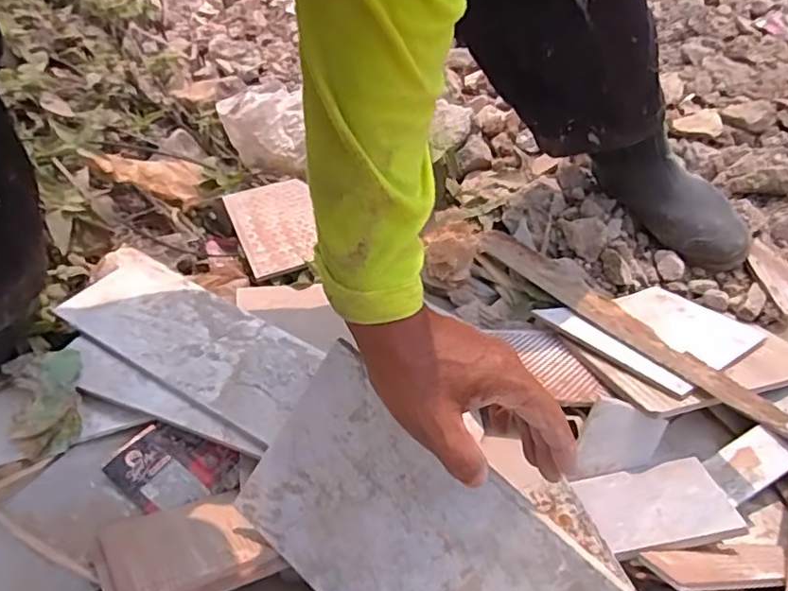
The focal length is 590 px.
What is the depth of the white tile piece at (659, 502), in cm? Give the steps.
Endpoints: (572, 484), (746, 527)
Real span ≈ 14.9 cm
Span in pixels = √((746 − 572)² + (527 − 484)²) = 179 px
Distance = focal length × real span ÷ span in pixels = 590 × 14.9 ÷ 179 = 49.1 cm
